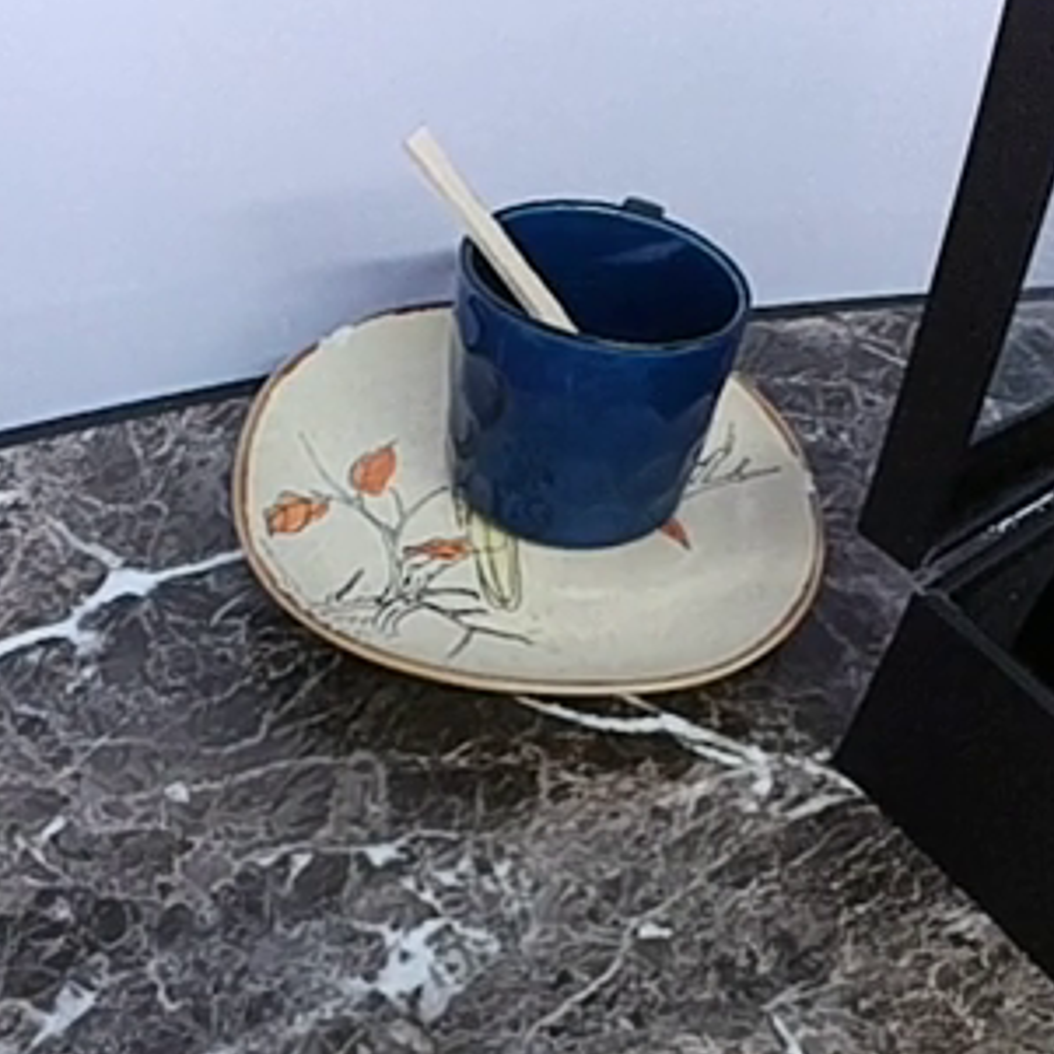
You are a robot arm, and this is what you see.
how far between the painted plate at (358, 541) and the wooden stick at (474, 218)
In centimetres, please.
10.9
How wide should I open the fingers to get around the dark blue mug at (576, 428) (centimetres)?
8.1
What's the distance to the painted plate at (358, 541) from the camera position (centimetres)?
38.4
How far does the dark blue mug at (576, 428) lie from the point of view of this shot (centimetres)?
34.8
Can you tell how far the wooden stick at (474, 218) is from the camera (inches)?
13.6
